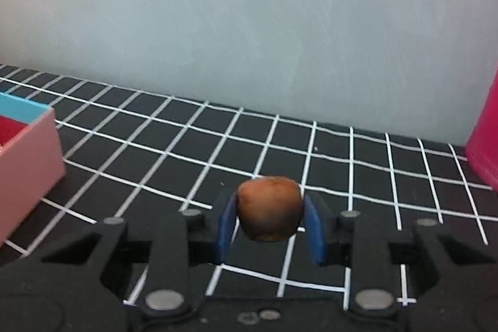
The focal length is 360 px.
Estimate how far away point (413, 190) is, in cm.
28.4
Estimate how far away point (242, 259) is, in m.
0.20
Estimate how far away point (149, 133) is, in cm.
31.1
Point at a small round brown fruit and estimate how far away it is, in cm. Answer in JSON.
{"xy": [270, 204], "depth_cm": 11.6}
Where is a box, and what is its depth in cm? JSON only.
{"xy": [2, 152], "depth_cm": 16.5}
